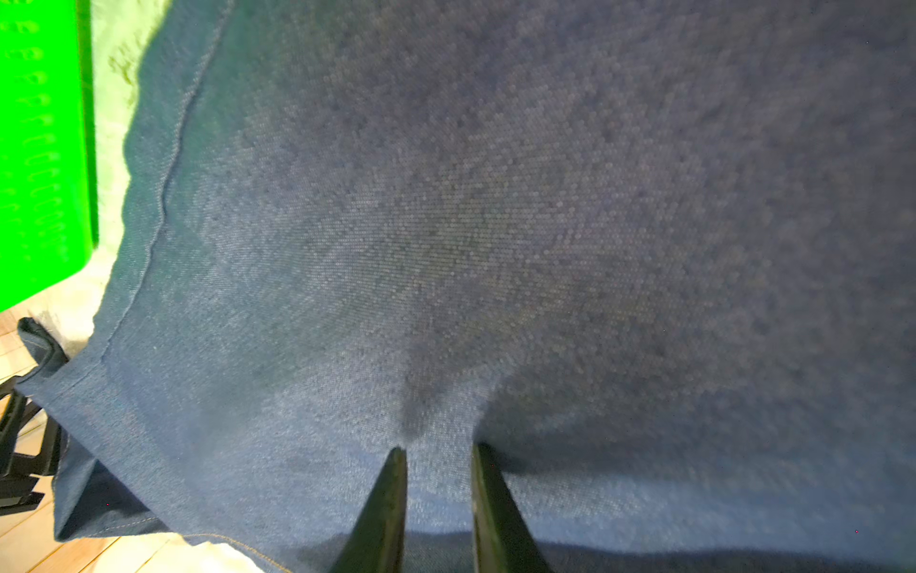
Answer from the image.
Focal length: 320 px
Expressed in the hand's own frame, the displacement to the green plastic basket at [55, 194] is 15 centimeters left, 6 centimeters up and 7 centimeters forward.
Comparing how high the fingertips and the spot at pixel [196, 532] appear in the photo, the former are higher.
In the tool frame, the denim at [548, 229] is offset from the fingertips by 2 centimeters right, 7 centimeters up and 0 centimeters forward.
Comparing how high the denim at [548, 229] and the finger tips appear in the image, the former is higher.
